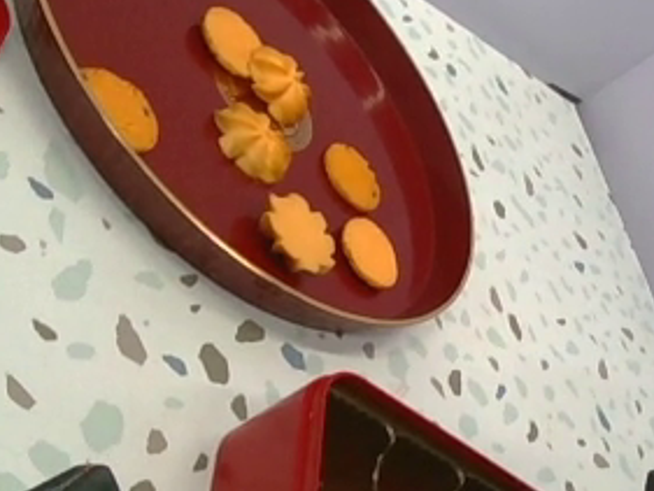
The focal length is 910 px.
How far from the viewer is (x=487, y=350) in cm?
55.9

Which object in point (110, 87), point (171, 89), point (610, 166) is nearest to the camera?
point (110, 87)

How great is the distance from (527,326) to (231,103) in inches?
10.21

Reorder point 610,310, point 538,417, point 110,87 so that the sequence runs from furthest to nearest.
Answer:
point 610,310
point 538,417
point 110,87

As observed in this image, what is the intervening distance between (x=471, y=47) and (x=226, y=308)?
18.86 inches

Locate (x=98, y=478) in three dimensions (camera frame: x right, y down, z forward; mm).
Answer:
(-35, 36, 143)

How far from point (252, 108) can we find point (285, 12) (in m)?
0.117

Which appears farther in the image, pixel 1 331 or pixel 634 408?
pixel 634 408

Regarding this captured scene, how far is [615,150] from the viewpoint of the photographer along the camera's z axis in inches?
38.48

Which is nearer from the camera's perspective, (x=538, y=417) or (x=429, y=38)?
(x=538, y=417)

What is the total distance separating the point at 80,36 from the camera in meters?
0.428

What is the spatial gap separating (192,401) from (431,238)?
0.242m

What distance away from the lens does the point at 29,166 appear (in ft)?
1.216

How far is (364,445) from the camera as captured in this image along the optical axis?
1.152 feet

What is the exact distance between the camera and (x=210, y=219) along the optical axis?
425 millimetres

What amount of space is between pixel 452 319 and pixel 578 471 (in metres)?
0.134

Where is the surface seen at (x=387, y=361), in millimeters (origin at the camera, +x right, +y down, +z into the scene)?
(32, 61, 475)

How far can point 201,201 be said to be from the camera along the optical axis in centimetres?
42.7

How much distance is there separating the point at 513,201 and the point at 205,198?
341 mm

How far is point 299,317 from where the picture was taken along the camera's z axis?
42.7 centimetres

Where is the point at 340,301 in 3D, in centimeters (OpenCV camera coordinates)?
(0.8, 2.9, 46.3)

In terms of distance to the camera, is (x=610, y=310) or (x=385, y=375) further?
(x=610, y=310)

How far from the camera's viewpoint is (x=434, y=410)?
48.2 centimetres
